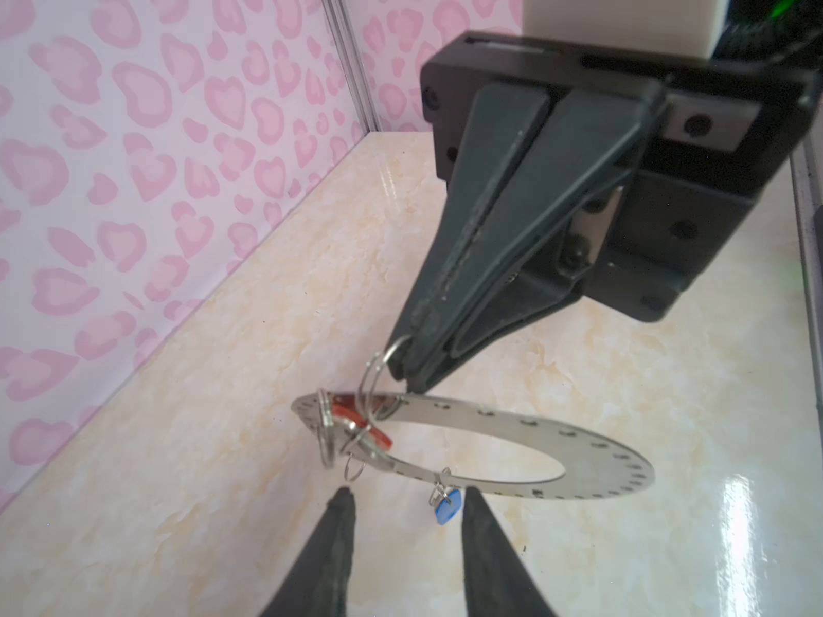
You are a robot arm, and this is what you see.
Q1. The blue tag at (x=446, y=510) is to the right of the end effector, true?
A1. yes

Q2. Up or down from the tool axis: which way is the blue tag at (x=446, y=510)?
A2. down

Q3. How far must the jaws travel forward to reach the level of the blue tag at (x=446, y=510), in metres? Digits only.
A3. 0.122

